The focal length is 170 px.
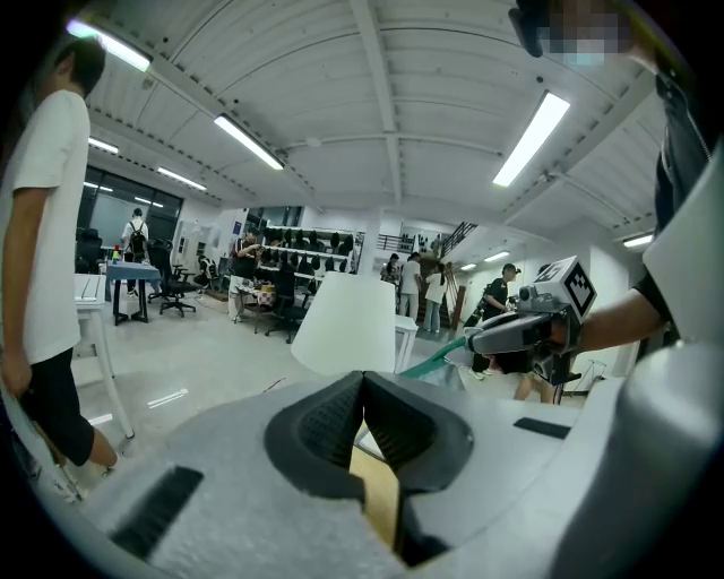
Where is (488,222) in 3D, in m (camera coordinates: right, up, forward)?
(2.417, 1.269, 2.713)

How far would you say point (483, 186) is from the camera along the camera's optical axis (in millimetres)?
2123

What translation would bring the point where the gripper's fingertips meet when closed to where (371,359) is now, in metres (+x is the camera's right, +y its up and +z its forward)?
(0.008, -0.060, 0.152)

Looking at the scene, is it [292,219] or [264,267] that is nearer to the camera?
[264,267]

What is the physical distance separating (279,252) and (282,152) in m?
1.826

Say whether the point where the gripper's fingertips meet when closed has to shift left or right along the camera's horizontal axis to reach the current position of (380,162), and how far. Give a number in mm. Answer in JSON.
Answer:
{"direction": "right", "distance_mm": 284}

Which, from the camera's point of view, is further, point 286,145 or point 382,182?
point 382,182

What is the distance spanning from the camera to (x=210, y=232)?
3962 mm

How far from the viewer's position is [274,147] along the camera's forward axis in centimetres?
210.4

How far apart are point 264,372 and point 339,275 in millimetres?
1813

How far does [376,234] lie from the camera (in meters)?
3.291

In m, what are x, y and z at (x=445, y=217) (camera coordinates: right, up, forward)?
(1.599, 1.359, 2.952)

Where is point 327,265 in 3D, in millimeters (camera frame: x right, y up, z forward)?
(-577, 392, 2829)

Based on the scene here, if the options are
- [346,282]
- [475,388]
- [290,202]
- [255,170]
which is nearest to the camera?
[346,282]

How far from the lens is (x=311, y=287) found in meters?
2.908

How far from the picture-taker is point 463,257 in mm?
4911

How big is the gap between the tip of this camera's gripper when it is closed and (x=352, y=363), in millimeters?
154

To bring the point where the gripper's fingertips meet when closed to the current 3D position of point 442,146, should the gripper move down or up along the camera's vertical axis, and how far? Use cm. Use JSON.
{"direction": "up", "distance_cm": 184.2}

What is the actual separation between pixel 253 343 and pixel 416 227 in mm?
5090

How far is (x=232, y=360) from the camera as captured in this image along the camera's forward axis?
1.547 m

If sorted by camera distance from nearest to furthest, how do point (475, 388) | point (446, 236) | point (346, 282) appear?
1. point (346, 282)
2. point (475, 388)
3. point (446, 236)

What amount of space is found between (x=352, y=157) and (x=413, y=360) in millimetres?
3349

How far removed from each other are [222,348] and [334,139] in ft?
9.861

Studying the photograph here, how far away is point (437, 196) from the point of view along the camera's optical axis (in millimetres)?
2841

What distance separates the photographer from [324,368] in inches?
9.74

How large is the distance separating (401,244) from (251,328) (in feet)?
14.643

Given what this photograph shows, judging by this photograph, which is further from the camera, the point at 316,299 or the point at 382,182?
the point at 382,182
